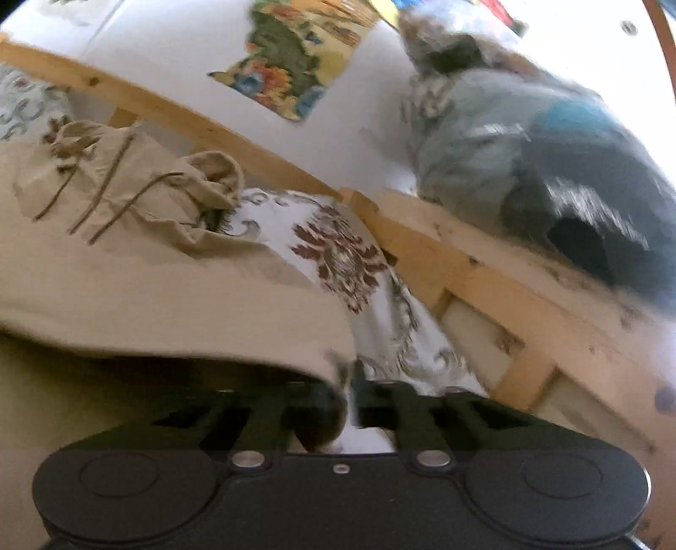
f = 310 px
Q1. Which sits in front relative to the camera, the spot at (x=551, y=235) or the spot at (x=291, y=67)?
A1. The spot at (x=551, y=235)

Q2. Is the spot at (x=476, y=429) farther from the camera than the spot at (x=210, y=259)? (Y/N)
A2. N

Q3. How far is the spot at (x=502, y=349) from me, looking through this camera?
A3. Roughly 13.0 inches

Q4. What's the camera's distance to the spot at (x=565, y=307)?
A4. Roughly 11.3 inches

Q5. What distance is the spot at (x=448, y=352) from the camera at?
A5. Roughly 13.4 inches

